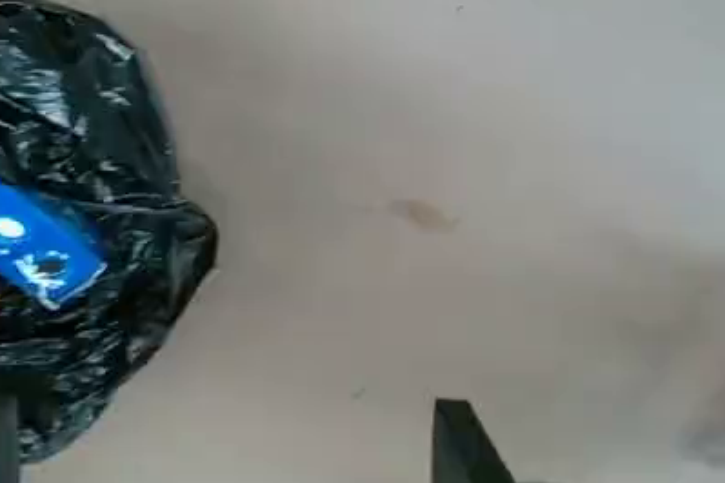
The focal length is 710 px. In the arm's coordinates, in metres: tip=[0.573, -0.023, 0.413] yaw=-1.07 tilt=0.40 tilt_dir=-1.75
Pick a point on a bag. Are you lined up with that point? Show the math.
Bag: pixel (91, 171)
Where the gripper would land: (95, 66)
Offset right in the image: about -0.012 m
Offset up in the image: about -0.059 m
Image right, in the arm's axes = (cos(yaw), sin(yaw)) = (cos(-1.07), sin(-1.07)) = (0.480, -0.877)
Image up, in the arm's axes = (-sin(yaw), cos(yaw)) = (0.877, 0.480)
Move = offset right * image right + offset up * image up = -0.012 * (0.480, -0.877) + (-0.059) * (0.877, 0.480) = (-0.058, -0.018) m
New position = tip + move = (0.573, -0.023) + (-0.058, -0.018) = (0.515, -0.041) m
Length of the move = sqrt((-0.058)^2 + (-0.018)^2) = 0.061 m
Lined up (within 0.02 m)? 0.061 >= 0.02, so no
